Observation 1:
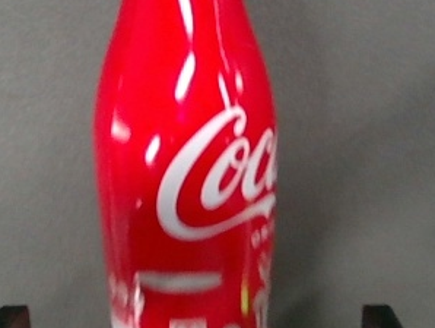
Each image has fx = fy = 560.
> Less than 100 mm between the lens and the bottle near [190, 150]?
nope
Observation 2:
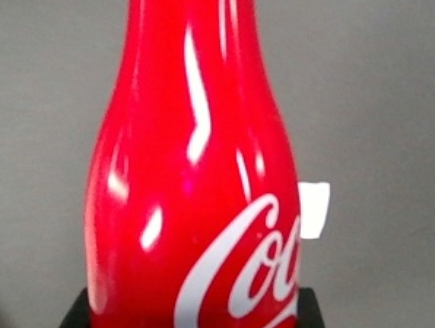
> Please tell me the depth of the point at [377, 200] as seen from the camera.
about 290 mm
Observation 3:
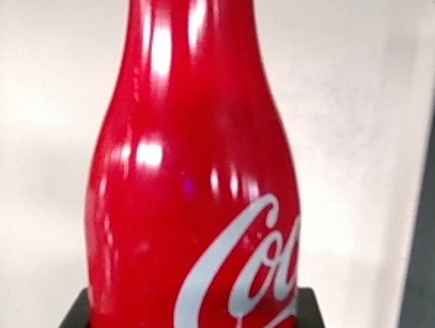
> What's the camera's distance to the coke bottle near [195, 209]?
about 106 mm
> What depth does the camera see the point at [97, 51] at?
about 295 mm
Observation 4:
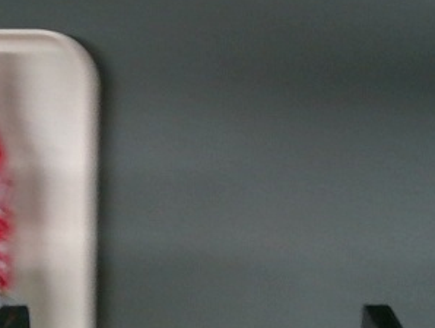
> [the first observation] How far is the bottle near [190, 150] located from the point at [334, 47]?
about 73 mm
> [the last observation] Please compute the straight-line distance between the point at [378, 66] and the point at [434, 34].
about 39 mm
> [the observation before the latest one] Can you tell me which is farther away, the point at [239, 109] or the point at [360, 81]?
the point at [360, 81]
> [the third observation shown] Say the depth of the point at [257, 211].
about 110 mm
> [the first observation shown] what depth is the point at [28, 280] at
about 202 mm
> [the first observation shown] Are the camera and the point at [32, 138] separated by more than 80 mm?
yep
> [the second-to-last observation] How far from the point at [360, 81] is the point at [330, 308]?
about 110 mm
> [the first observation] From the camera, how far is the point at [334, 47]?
about 174 mm
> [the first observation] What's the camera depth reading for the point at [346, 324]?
about 203 mm
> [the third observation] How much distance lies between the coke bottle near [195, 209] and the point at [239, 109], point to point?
about 21 mm
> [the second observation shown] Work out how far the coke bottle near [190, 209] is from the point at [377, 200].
about 204 mm
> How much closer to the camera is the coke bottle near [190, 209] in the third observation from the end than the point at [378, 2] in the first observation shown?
63 mm
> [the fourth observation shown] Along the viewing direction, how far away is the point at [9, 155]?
about 379 mm
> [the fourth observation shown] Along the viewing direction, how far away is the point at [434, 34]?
about 341 mm
